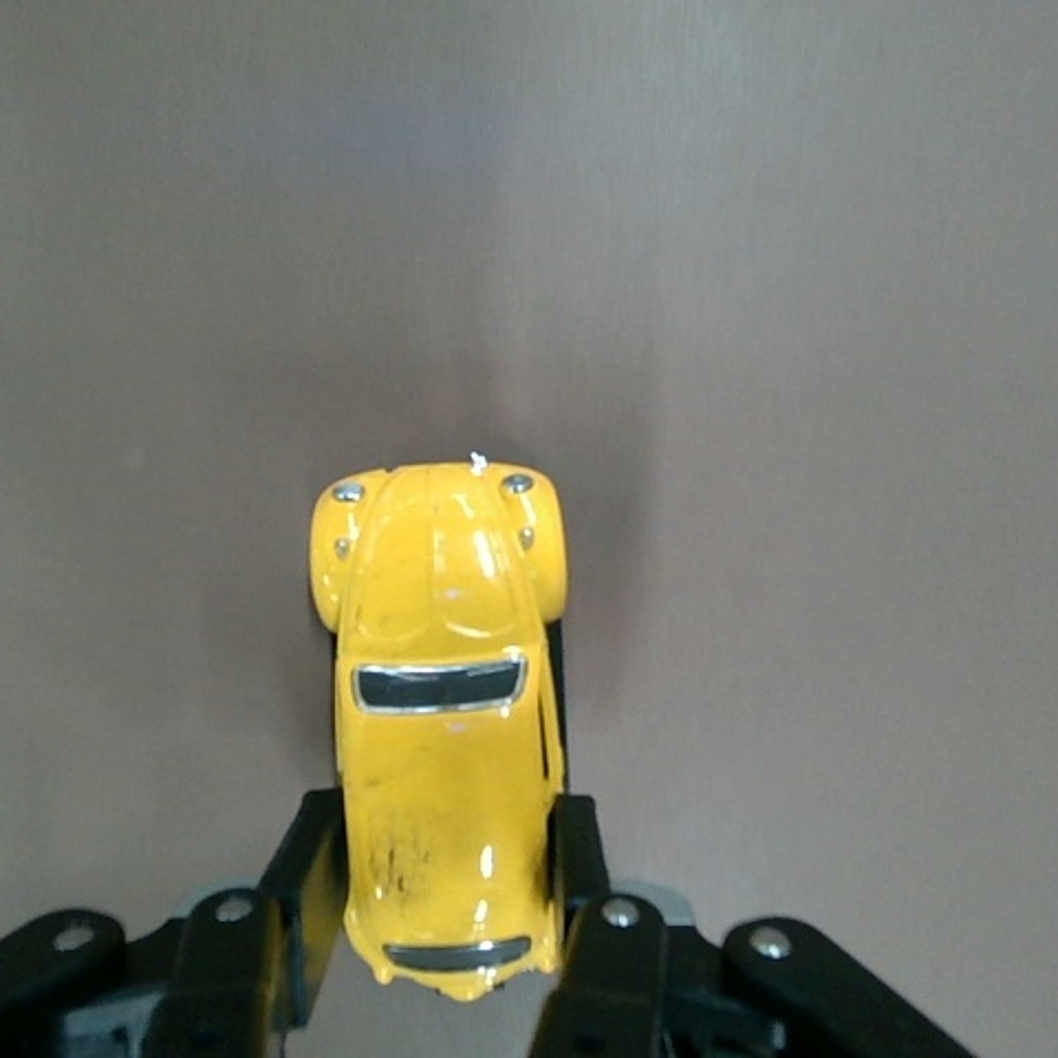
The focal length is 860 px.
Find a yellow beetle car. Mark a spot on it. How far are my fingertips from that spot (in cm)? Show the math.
Where the fingertips would meet: pixel (454, 843), depth ≈ 16.4 cm
Yellow beetle car: pixel (439, 560), depth ≈ 13.9 cm
Ahead = object depth - fingertip depth = 13.9 - 16.4 = -2.5 cm
Right of the fingertips ≈ -0.1 cm
Down from the fingertips ≈ -5.5 cm
Total distance = √(ahead² + right² + down²) = √((-2.5)² + (-0.1)² + (-5.5)²) = 6.0 cm
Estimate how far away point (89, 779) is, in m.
0.176
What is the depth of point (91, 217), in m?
0.166
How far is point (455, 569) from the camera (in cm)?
13.9
